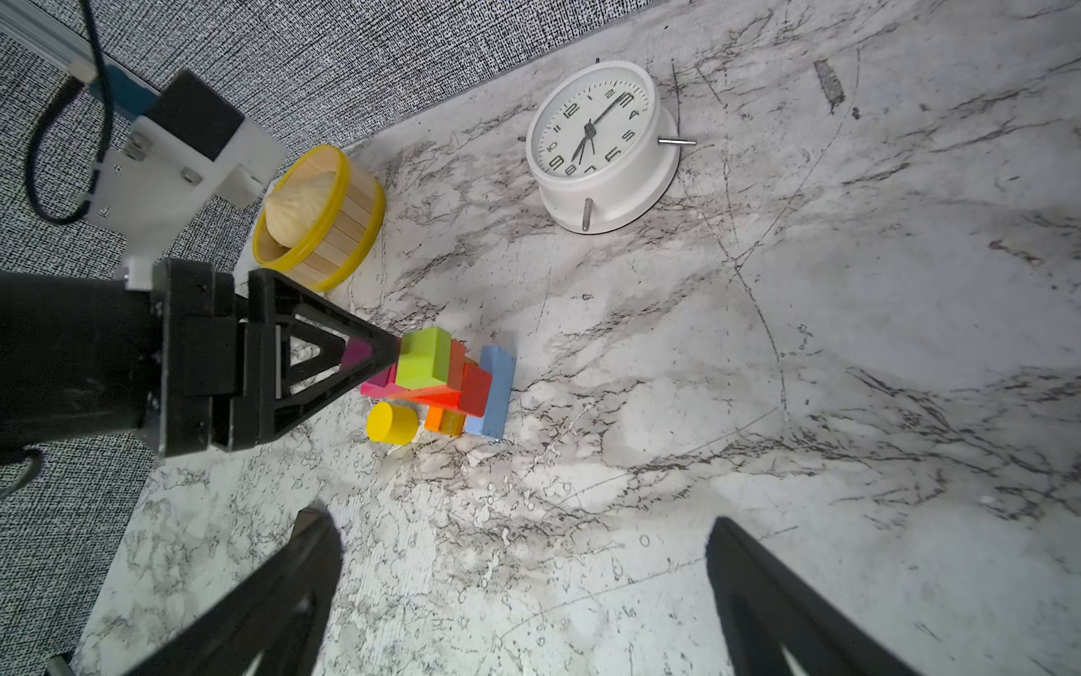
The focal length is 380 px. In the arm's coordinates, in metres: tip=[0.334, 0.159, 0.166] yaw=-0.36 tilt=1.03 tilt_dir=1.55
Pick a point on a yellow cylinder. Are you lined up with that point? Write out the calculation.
Yellow cylinder: pixel (392, 421)
Going straight down, the gripper lands at: (653, 535)
Gap right in the image ≈ -0.185 m
Gap up in the image ≈ 0.078 m
Image right, in the arm's axes = (cos(yaw), sin(yaw)) = (cos(-0.36), sin(-0.36)) = (0.936, -0.352)
Image up, in the arm's axes = (-sin(yaw), cos(yaw)) = (0.352, 0.936)
Move = gap right × image right + gap up × image up = -0.185 × (0.936, -0.352) + 0.078 × (0.352, 0.936) = (-0.146, 0.138) m
Target = tip + move = (0.334, 0.159) + (-0.146, 0.138) = (0.188, 0.297) m
Length of the move = √((-0.146)² + 0.138²) = 0.201 m
Lined up (within 0.02 m)? 0.201 ≥ 0.02, so no
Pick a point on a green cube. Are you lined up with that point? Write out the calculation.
Green cube: pixel (425, 346)
Going straight down, the gripper lands at: (653, 535)
Gap right in the image ≈ -0.098 m
Gap up in the image ≈ 0.096 m
Image right, in the arm's axes = (cos(yaw), sin(yaw)) = (cos(-0.36), sin(-0.36)) = (0.936, -0.352)
Image up, in the arm's axes = (-sin(yaw), cos(yaw)) = (0.352, 0.936)
Move = gap right × image right + gap up × image up = -0.098 × (0.936, -0.352) + 0.096 × (0.352, 0.936) = (-0.058, 0.124) m
Target = tip + move = (0.334, 0.159) + (-0.058, 0.124) = (0.276, 0.283) m
Length of the move = √((-0.058)² + 0.124²) = 0.137 m
Lined up (within 0.02 m)? 0.137 ≥ 0.02, so no
